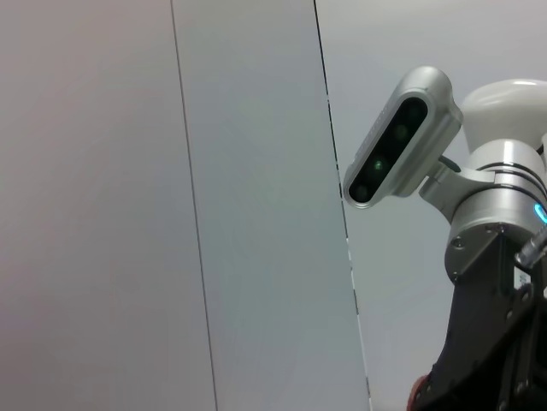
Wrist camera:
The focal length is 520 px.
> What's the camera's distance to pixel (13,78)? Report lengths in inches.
16.9 in
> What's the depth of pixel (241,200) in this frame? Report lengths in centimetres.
68.2 cm
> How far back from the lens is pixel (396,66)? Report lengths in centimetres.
87.5 cm
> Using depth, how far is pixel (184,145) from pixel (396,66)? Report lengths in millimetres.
448 mm
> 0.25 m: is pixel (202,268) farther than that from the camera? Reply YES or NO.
YES
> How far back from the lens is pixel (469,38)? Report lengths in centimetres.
82.2 cm
